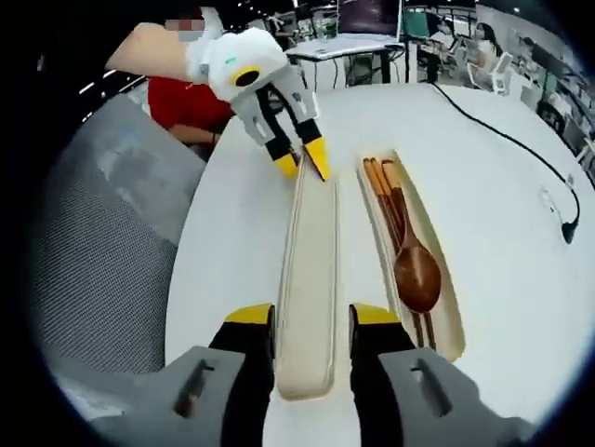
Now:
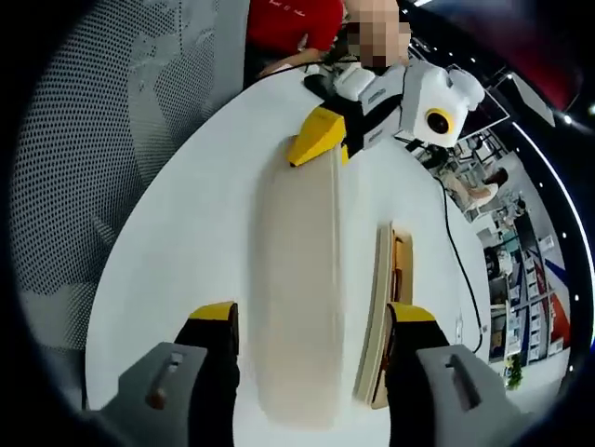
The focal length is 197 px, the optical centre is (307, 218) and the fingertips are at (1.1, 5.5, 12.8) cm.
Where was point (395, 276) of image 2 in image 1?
[392, 199]
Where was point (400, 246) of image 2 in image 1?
[389, 167]
